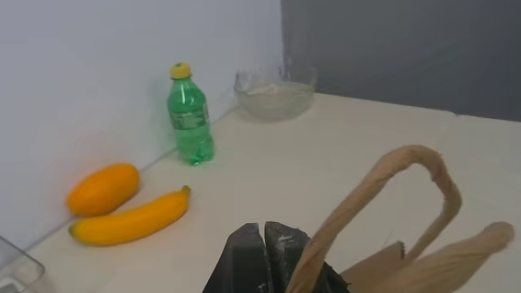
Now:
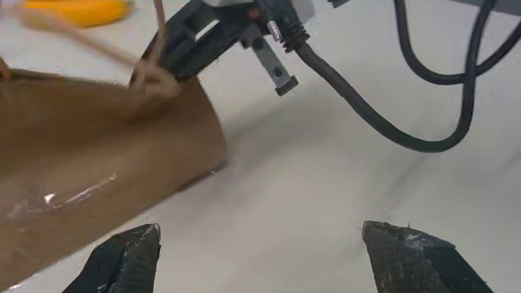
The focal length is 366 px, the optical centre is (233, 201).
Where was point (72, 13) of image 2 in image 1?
[135, 222]
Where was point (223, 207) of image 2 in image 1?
out of view
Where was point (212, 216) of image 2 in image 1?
out of view
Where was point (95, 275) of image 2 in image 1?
on the gripper
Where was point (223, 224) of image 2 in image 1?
out of view
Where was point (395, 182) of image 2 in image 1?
out of view
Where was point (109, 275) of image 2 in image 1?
on the gripper
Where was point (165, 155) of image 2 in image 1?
out of view
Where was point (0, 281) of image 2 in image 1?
out of view
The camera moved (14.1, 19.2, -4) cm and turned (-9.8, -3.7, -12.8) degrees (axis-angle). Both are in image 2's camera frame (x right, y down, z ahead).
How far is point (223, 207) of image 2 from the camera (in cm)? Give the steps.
Same point in image 1: out of view, so can't triangulate
Depth ≈ 28.6 cm
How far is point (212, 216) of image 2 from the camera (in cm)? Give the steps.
Same point in image 1: out of view, so can't triangulate
Depth ≈ 28.0 cm
